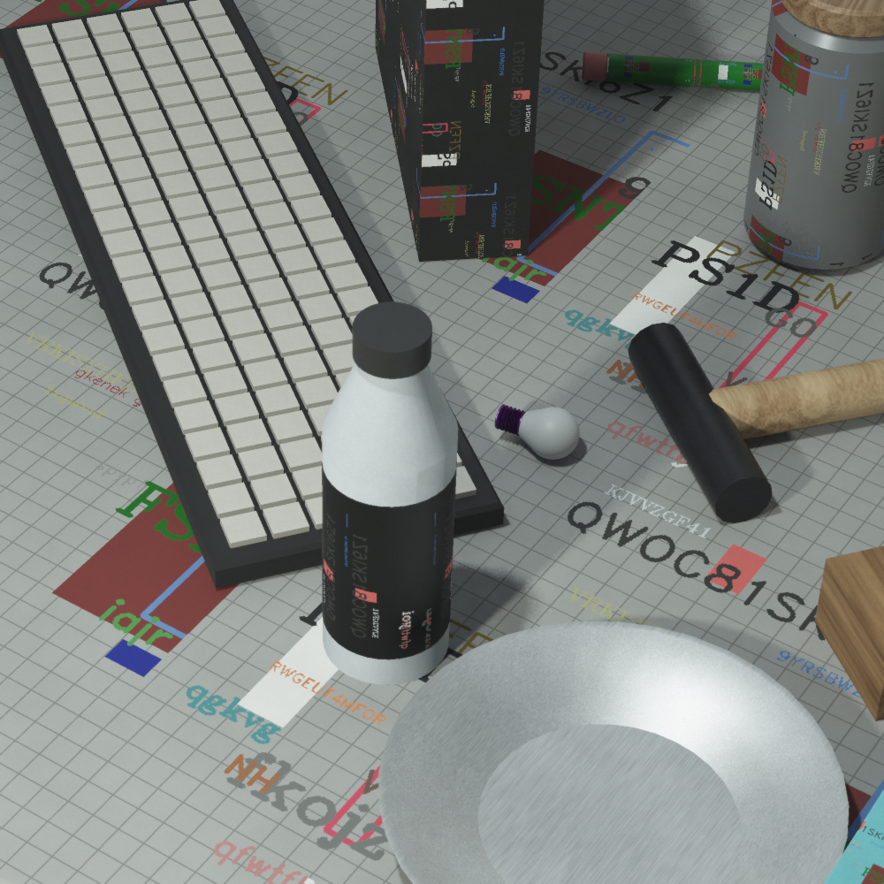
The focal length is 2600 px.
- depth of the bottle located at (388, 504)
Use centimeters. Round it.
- roughly 100 centimetres
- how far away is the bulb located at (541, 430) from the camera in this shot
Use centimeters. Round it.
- roughly 116 centimetres
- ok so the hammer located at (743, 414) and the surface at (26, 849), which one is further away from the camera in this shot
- the hammer located at (743, 414)
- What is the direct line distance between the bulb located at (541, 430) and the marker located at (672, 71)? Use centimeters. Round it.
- roughly 31 centimetres
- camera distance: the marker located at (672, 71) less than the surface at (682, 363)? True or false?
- false
